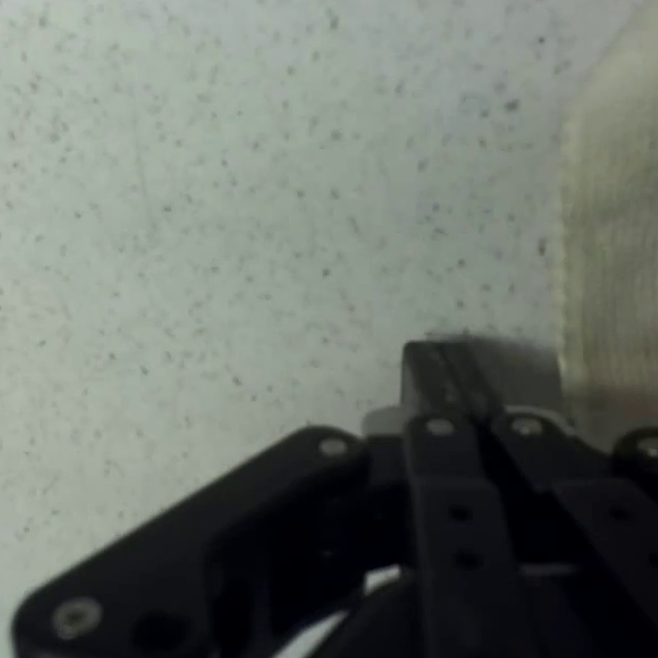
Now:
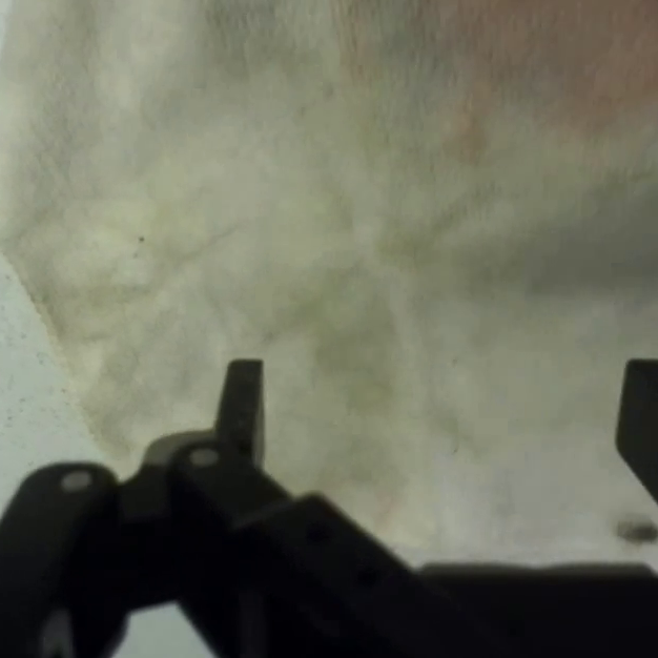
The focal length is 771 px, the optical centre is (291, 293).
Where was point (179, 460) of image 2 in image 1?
on the gripper
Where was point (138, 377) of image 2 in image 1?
hidden
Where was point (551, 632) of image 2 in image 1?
on the gripper
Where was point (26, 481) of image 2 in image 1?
on the gripper
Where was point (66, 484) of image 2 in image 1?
on the gripper
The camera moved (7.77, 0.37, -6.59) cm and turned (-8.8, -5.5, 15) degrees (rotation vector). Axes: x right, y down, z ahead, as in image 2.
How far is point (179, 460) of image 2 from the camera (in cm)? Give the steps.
In image 1: it moves with the camera, so can't triangulate
Depth ≈ 11.8 cm
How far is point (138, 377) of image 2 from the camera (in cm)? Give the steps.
In image 1: hidden, so can't triangulate
Depth ≈ 29.4 cm
